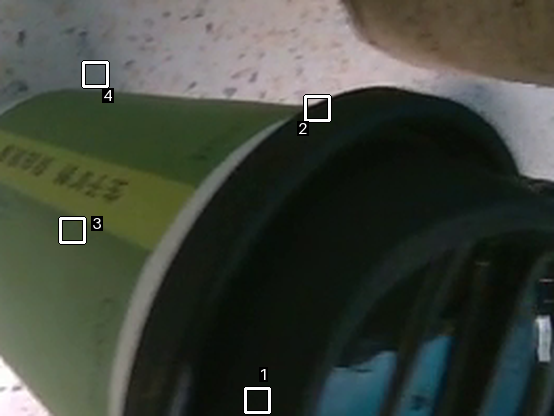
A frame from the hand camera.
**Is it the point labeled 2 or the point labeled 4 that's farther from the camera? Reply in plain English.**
The point labeled 4, I'd say.

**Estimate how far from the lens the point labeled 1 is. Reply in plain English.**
102 millimetres.

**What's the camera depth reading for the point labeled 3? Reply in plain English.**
Its depth is about 130 millimetres.

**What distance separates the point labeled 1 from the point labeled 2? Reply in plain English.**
roughly 42 millimetres

